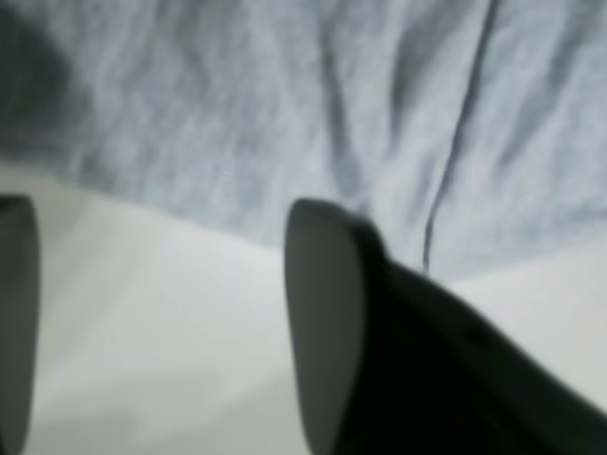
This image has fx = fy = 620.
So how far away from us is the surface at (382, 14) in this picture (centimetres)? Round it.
15 centimetres.
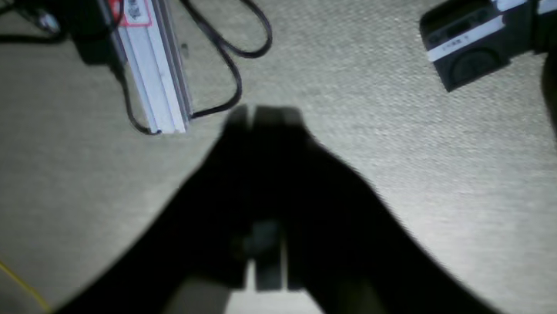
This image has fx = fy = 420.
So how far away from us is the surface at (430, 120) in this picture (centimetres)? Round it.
72 centimetres.
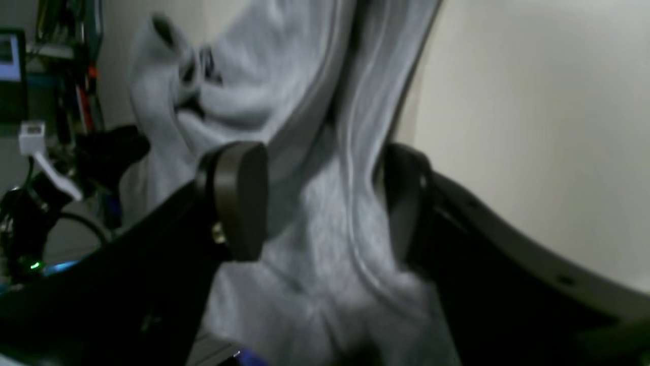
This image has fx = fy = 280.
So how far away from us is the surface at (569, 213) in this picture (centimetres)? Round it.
9 centimetres.
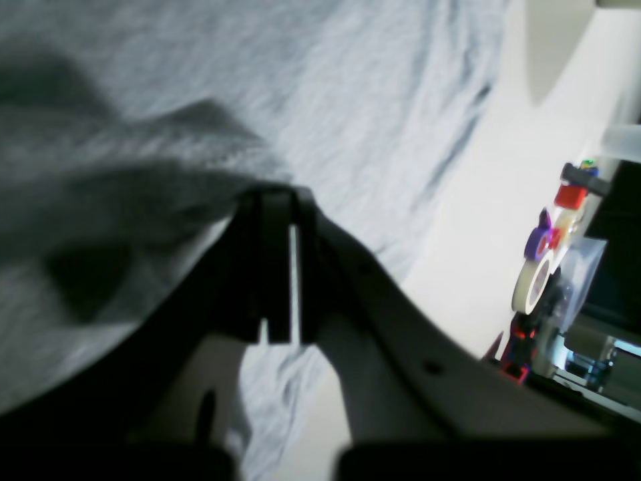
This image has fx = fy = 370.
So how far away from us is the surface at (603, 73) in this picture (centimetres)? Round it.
66 centimetres.
